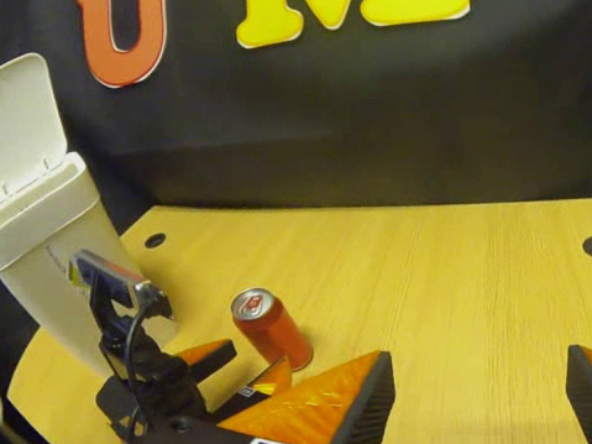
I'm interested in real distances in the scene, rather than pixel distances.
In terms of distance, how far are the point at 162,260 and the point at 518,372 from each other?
64.0 centimetres

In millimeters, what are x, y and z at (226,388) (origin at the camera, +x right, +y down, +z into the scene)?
(-110, 228, 454)

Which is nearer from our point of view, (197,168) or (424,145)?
(424,145)

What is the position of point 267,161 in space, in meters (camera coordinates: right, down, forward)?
(-0.054, -0.117, 0.705)

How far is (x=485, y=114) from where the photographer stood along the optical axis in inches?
19.59

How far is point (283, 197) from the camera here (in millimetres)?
760

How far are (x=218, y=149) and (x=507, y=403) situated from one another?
63.9 cm

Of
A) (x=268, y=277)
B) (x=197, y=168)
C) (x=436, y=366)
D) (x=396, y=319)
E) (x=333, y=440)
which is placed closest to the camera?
(x=333, y=440)

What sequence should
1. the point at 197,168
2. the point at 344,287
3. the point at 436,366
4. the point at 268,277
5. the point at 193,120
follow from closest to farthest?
the point at 436,366, the point at 344,287, the point at 268,277, the point at 193,120, the point at 197,168

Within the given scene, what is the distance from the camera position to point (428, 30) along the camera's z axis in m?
0.448

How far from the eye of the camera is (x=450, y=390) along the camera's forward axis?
14.18 inches

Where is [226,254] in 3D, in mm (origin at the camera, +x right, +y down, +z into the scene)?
(-129, 65, 710)

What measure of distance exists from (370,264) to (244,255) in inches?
9.11

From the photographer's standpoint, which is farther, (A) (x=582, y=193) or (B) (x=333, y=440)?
(A) (x=582, y=193)

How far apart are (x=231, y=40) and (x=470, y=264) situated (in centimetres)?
53.6

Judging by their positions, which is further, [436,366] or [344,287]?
[344,287]

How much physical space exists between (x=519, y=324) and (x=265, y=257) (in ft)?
1.364

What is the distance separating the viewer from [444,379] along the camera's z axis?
37.6 centimetres

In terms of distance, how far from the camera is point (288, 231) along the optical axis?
2.354 feet

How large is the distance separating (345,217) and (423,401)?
417 millimetres

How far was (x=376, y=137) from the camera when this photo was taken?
1.948 ft

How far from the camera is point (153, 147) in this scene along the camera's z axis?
0.788m

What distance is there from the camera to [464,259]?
20.75 inches
